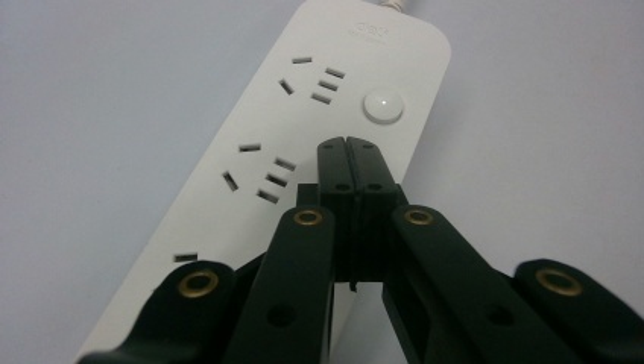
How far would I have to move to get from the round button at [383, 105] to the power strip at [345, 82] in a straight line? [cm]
2 cm
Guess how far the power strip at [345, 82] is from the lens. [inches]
5 in
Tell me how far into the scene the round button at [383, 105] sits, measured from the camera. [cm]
13 cm
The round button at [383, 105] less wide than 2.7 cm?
yep
